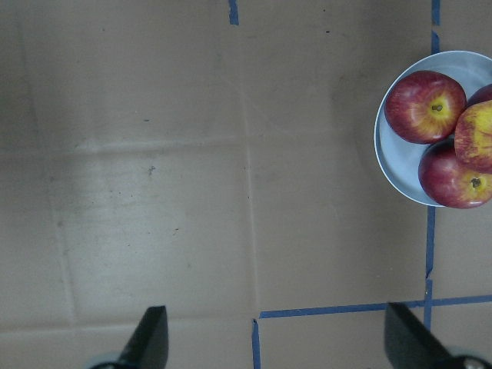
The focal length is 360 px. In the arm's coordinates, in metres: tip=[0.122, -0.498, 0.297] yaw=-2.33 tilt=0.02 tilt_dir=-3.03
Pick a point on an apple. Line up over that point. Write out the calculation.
Apple: pixel (426, 101)
Spot straight below the gripper: (255, 204)
Offset right in the picture ~ 0.175 m
Offset up in the picture ~ 0.115 m
Picture right, in the arm's axes = (cos(yaw), sin(yaw)) = (cos(-2.33), sin(-2.33)) = (-0.688, -0.725)
Picture up, in the arm's axes = (-sin(yaw), cos(yaw)) = (0.725, -0.688)
Move = offset right * picture right + offset up * picture up = 0.175 * (-0.688, -0.725) + 0.115 * (0.725, -0.688) = (-0.037, -0.206) m
Target = tip + move = (0.122, -0.498) + (-0.037, -0.206) = (0.085, -0.704) m
Length of the move = sqrt((-0.037)**2 + (-0.206)**2) = 0.209 m
Lined up to begin with (within 0.02 m)? 0.209 >= 0.02, so no
